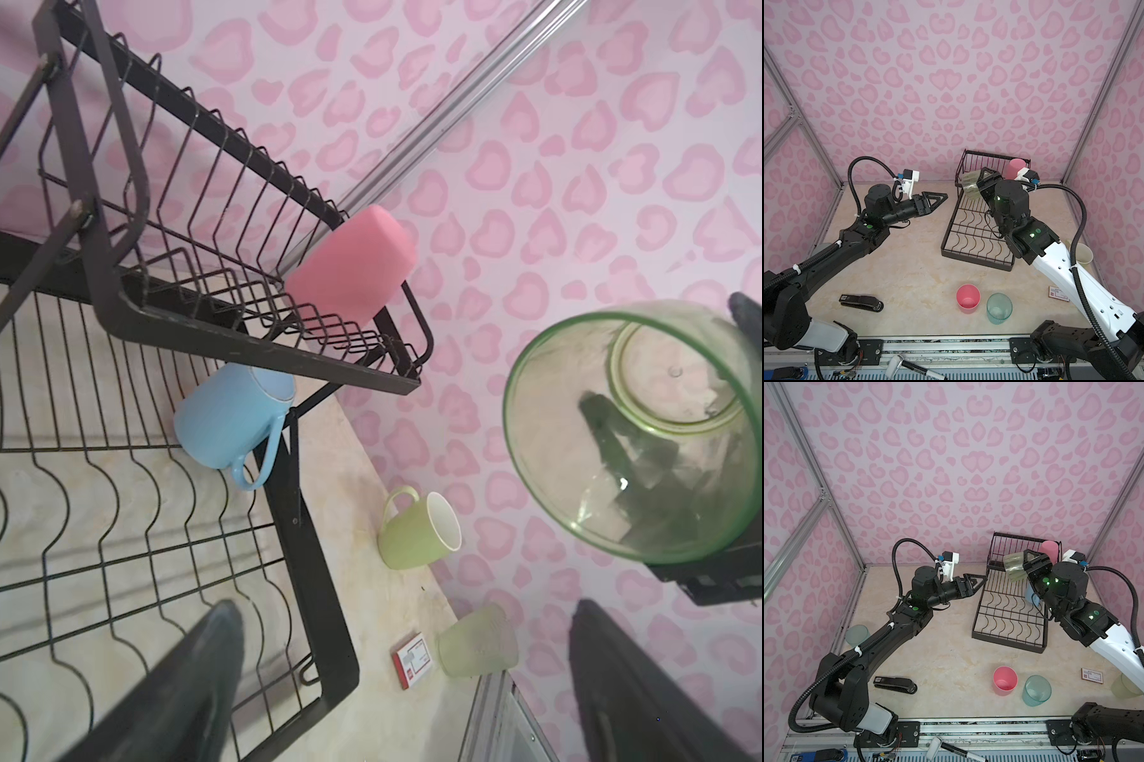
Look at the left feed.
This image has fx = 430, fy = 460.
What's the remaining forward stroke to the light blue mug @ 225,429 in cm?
28.0
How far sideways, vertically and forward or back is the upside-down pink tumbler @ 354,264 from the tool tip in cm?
left: 4.1, up: 1.0, forward: 28.8
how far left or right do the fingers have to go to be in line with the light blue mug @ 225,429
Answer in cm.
left: 17.0
